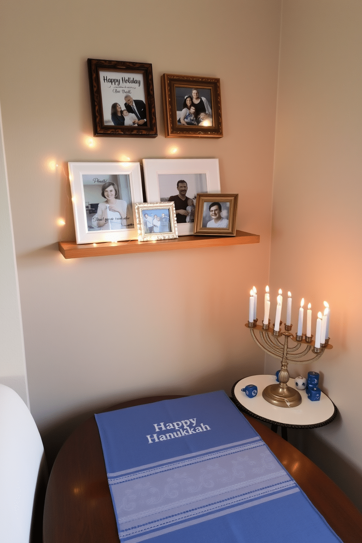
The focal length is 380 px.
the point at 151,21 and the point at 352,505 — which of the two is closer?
the point at 352,505

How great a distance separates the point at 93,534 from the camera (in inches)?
44.9

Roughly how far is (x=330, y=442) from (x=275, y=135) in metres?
1.51

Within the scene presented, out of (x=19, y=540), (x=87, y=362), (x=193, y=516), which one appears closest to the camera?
(x=19, y=540)

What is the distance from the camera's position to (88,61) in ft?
5.23

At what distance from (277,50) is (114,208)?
115 cm

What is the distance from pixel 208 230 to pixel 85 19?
1025mm

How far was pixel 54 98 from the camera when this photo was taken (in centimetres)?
159

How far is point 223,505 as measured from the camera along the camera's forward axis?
122 cm

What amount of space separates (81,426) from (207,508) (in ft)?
2.25

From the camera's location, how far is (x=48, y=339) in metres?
1.76

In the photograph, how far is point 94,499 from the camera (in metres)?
1.26

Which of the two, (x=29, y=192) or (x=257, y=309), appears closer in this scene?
(x=29, y=192)

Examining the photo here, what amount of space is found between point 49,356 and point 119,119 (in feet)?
3.66

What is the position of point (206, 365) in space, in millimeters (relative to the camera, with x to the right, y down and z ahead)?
(141, 516, 2104)

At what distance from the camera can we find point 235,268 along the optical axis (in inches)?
81.2

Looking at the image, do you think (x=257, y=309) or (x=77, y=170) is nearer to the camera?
(x=77, y=170)

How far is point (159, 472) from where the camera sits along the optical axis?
137 centimetres

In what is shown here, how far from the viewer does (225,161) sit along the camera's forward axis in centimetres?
194

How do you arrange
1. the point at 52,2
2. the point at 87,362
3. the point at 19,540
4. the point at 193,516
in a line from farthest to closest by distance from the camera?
the point at 87,362 > the point at 52,2 > the point at 193,516 > the point at 19,540

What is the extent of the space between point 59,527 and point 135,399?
0.83m

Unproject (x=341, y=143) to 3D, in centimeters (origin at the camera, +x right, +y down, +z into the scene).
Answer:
(66, -52, 158)

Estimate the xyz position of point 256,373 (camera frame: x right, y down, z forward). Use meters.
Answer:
(0.44, 0.59, 2.24)
